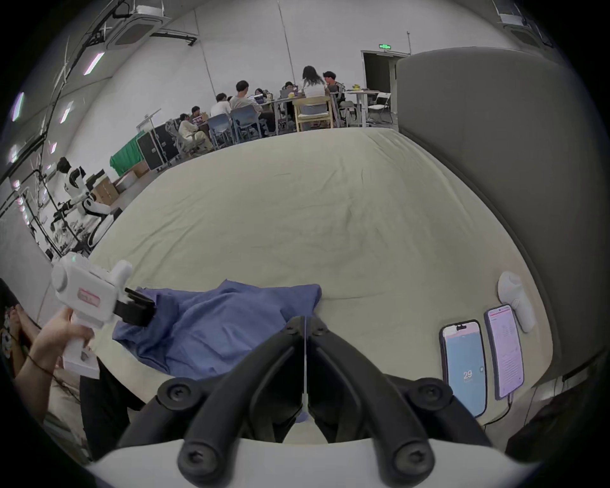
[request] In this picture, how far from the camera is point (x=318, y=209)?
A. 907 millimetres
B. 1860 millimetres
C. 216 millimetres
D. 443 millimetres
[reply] D. 443 millimetres
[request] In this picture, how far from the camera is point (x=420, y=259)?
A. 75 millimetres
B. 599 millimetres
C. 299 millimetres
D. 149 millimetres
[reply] C. 299 millimetres
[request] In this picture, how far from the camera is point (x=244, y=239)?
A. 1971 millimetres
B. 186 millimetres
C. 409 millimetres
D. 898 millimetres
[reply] C. 409 millimetres
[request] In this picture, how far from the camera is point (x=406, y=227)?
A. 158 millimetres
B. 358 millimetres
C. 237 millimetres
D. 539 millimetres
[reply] B. 358 millimetres
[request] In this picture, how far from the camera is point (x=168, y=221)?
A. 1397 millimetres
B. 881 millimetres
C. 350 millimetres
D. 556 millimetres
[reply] D. 556 millimetres
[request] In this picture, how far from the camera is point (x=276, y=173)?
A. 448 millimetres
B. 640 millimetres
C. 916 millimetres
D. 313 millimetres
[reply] B. 640 millimetres
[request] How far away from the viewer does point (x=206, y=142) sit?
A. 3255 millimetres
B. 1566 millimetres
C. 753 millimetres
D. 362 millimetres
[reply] A. 3255 millimetres
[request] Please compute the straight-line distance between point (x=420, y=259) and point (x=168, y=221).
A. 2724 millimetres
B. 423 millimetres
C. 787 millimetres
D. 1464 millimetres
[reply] C. 787 millimetres
